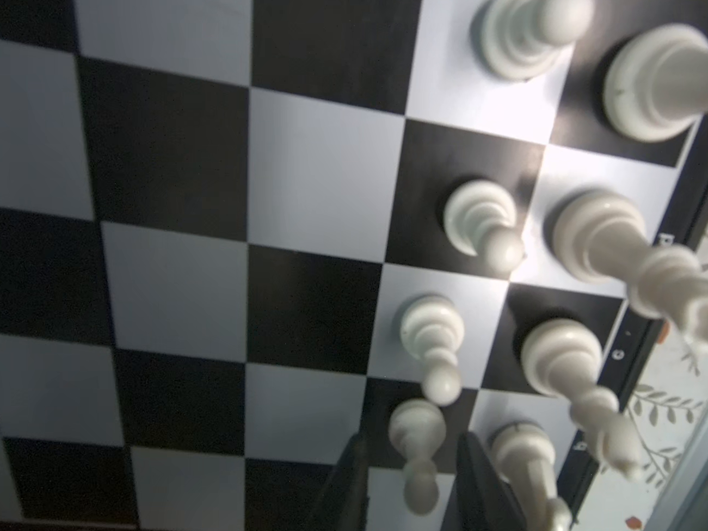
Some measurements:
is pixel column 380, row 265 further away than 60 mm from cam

yes

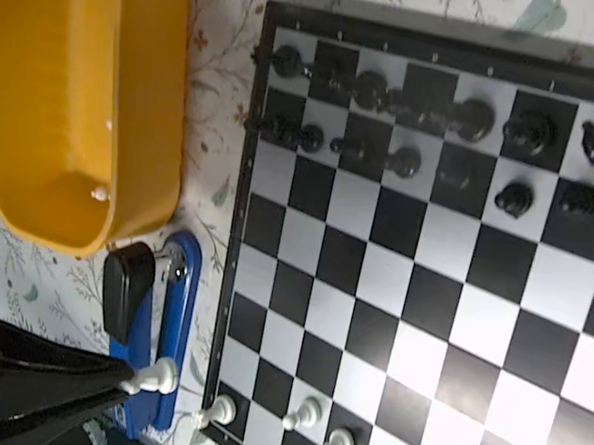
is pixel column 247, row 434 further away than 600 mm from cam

no

